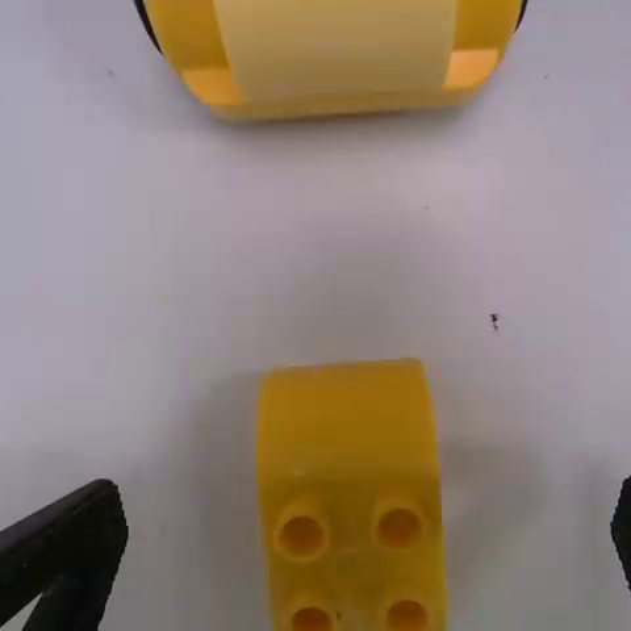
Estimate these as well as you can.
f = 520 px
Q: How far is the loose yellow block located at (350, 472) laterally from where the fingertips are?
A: Left by 0.3 centimetres
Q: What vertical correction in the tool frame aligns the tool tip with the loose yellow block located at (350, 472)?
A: Up by 1.4 centimetres
